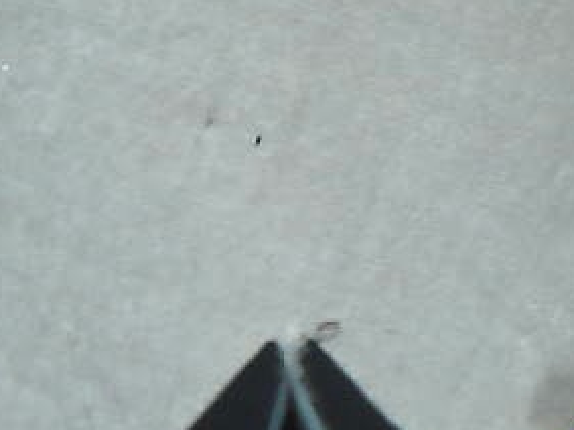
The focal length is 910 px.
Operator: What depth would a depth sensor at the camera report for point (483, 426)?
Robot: about 39.2 centimetres
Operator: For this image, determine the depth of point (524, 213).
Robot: about 39.6 centimetres
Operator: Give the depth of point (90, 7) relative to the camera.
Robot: about 42.6 centimetres
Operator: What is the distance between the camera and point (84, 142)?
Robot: about 42.2 centimetres
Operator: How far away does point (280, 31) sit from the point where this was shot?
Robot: about 41.5 centimetres
